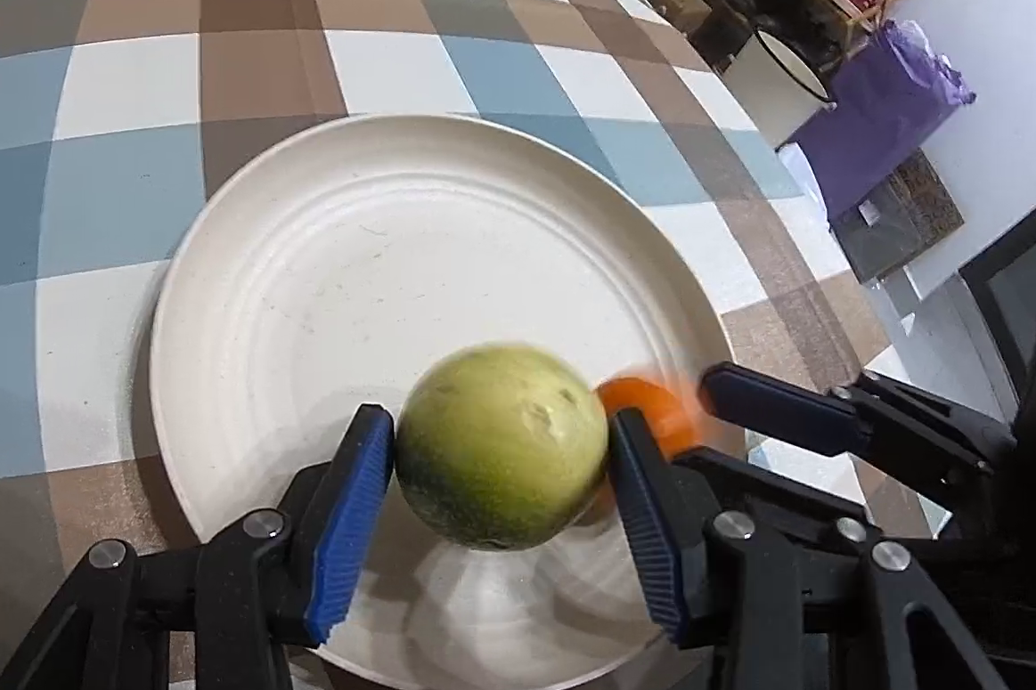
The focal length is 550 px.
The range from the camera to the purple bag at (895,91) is 968 millimeters.
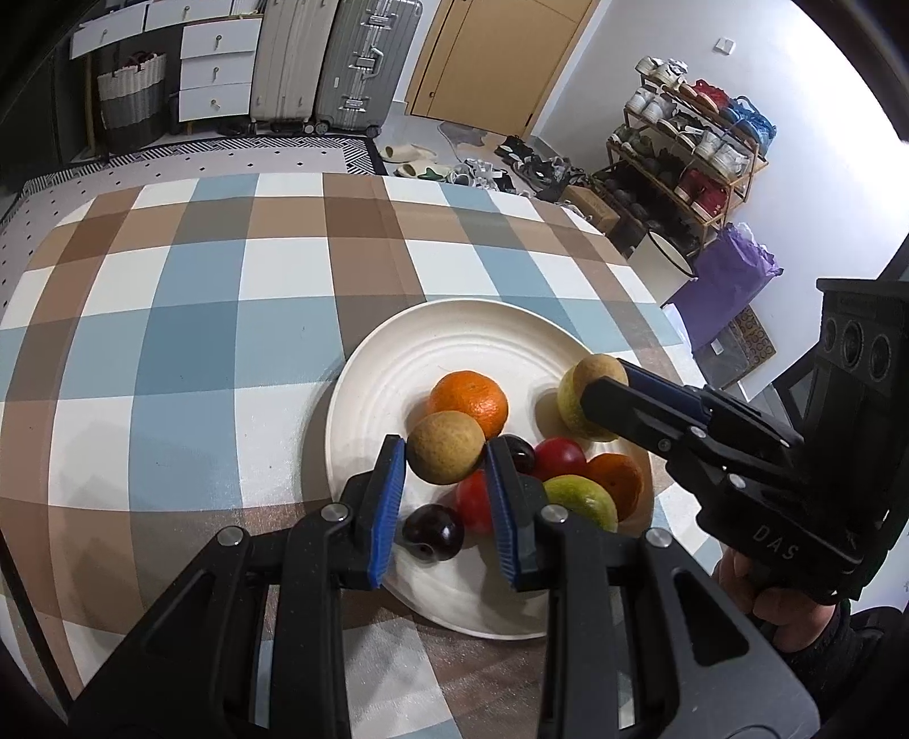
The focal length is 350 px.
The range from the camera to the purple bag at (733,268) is 911 millimeters.
